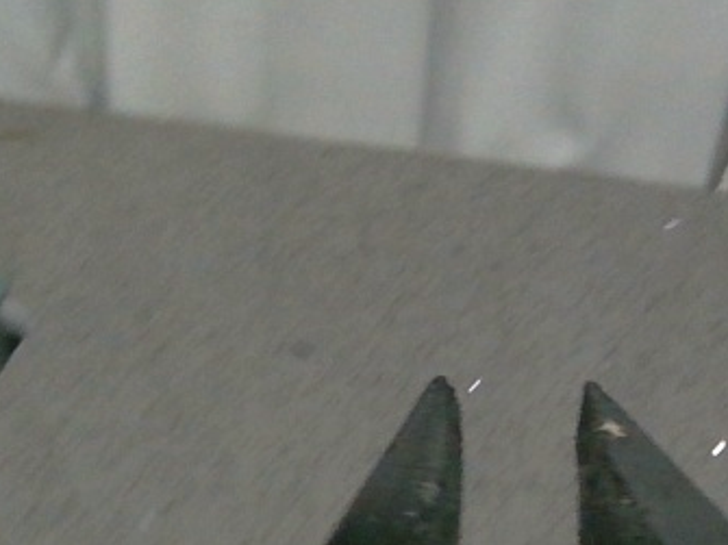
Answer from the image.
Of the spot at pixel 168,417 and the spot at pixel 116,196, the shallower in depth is the spot at pixel 168,417.
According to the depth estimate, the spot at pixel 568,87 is 50.9 cm from the camera.
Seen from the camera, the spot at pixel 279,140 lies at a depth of 58.1 cm.
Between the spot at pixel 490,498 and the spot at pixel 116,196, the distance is 30.6 cm.
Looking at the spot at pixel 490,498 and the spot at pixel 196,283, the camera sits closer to the spot at pixel 490,498.
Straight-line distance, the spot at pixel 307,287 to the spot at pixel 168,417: 11.4 cm.
